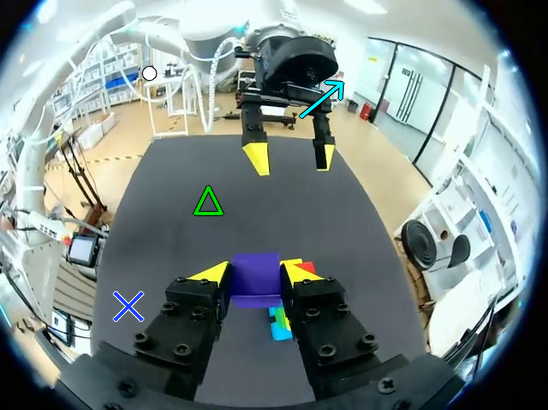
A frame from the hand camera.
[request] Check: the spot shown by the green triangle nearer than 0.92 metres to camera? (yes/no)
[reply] yes
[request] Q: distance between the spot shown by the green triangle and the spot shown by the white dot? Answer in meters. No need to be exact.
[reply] 4.1 metres
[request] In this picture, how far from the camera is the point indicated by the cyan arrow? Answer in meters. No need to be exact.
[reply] 3.6 metres
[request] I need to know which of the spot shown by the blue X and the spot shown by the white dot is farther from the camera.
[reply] the spot shown by the white dot
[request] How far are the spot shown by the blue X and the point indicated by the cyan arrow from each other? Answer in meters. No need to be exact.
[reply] 5.1 metres
